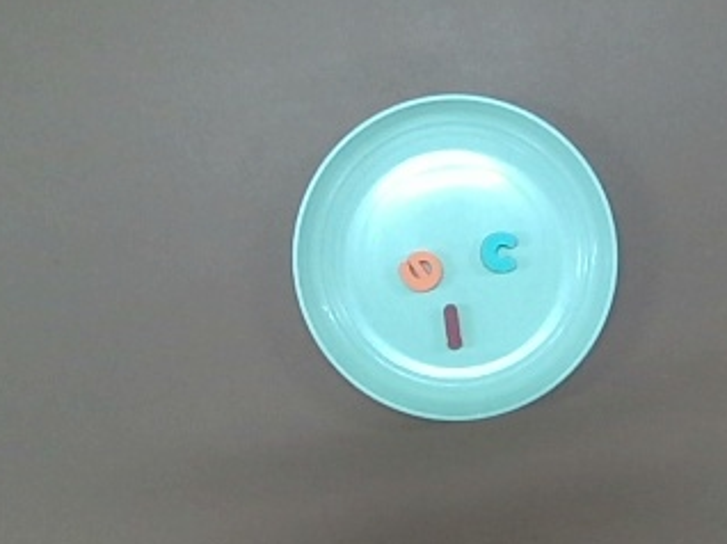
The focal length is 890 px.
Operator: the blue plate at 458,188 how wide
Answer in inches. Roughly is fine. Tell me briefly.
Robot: Maybe 8 inches.
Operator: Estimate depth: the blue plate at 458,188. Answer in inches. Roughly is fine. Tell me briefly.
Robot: It's roughly 22 inches from the lens.
